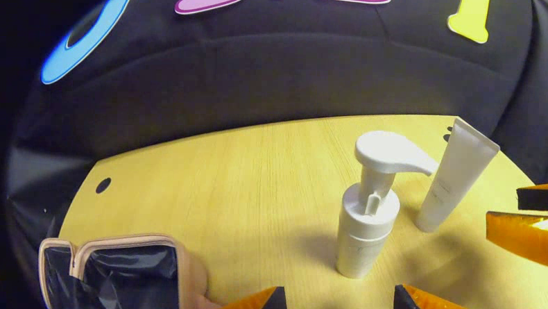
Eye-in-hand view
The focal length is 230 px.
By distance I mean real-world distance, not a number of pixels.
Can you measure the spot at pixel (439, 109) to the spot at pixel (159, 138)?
Approximately 28.1 inches.
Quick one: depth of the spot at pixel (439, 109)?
Approximately 18.5 inches.
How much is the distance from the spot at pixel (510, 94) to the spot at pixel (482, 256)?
Approximately 25.3 inches.
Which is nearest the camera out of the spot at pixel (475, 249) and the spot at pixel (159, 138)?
The spot at pixel (475, 249).
